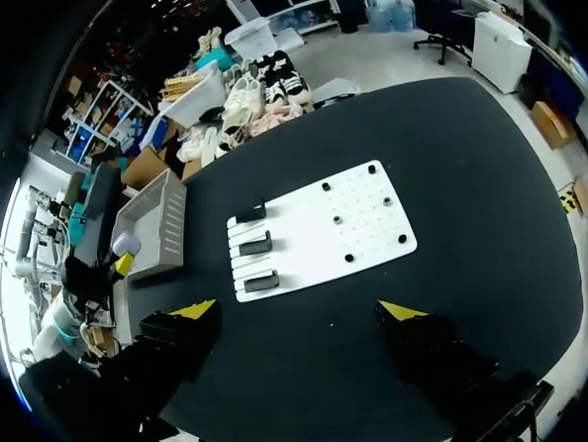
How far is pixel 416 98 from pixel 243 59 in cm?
122.6

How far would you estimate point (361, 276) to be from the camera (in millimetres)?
279

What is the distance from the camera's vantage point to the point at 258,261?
1.120 ft

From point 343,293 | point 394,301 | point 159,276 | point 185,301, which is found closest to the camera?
point 394,301

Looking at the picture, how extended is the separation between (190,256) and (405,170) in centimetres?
45.8

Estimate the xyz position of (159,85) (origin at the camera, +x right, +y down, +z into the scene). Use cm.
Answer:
(-221.9, -224.8, 237.6)

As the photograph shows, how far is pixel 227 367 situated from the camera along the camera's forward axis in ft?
1.00

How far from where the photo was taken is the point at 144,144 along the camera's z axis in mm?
1655

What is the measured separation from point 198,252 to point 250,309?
0.591 feet

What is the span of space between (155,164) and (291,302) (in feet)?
4.89

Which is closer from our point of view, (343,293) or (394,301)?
(394,301)

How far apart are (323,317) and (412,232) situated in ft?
0.58

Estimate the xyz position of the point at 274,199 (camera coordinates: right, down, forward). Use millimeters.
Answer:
(-34, -38, 368)

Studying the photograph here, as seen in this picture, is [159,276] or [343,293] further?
[159,276]

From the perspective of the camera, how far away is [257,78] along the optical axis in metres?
0.92

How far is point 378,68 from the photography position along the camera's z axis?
55.08 inches

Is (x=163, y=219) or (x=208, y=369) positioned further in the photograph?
(x=163, y=219)

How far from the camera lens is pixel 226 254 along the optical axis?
0.38 m

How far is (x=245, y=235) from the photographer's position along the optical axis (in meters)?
0.37

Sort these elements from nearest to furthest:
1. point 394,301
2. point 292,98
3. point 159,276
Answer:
point 394,301 < point 159,276 < point 292,98

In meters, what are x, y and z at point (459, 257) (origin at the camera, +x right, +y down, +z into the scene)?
(0.238, 0.050, 0.228)

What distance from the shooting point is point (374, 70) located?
1.40 m

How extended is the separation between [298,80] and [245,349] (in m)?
0.95
